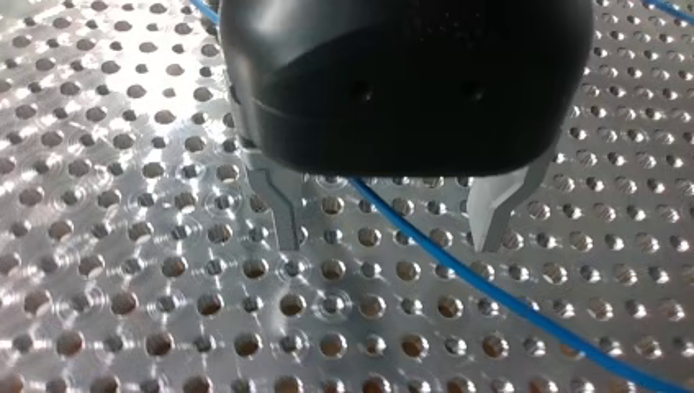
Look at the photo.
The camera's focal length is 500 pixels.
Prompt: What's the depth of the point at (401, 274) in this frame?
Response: About 18.8 cm.

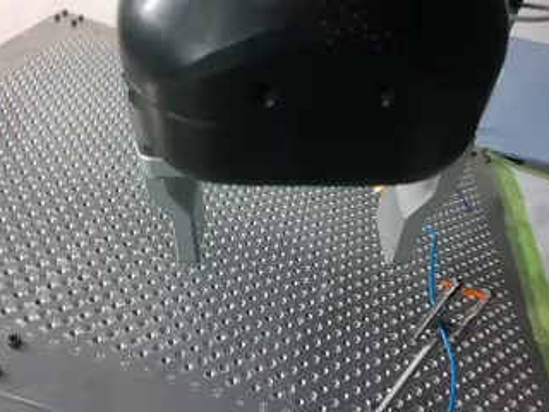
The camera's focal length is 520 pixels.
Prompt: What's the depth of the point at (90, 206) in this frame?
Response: About 55.9 cm.

